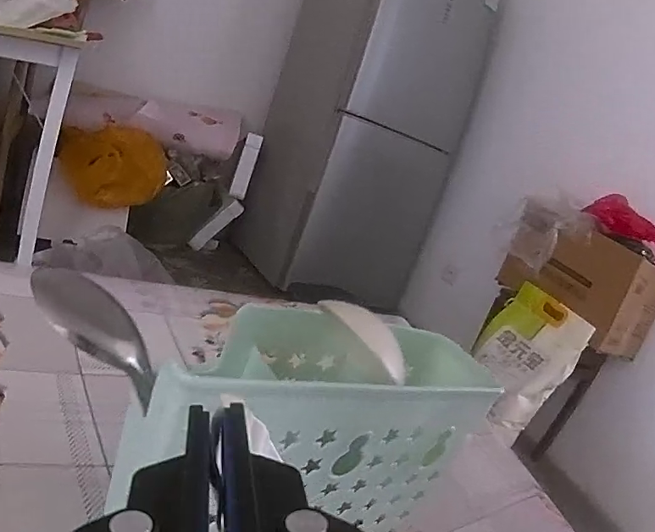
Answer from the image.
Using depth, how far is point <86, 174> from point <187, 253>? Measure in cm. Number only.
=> 59
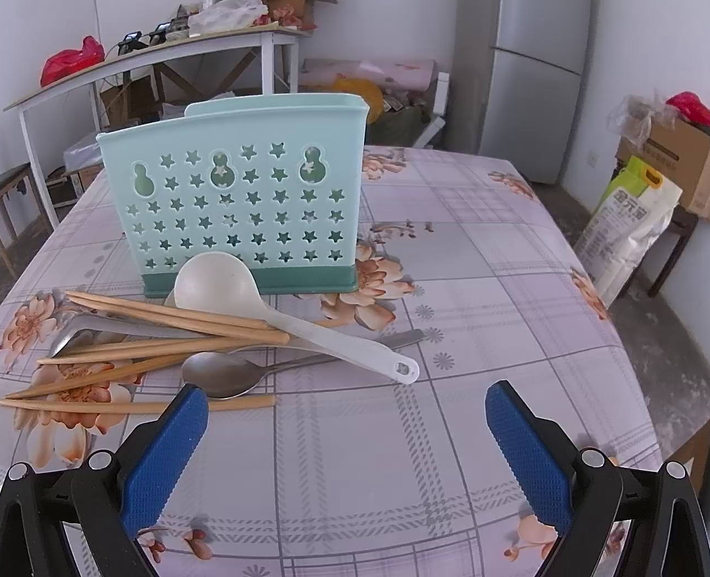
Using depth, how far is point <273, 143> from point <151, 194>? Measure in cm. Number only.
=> 9
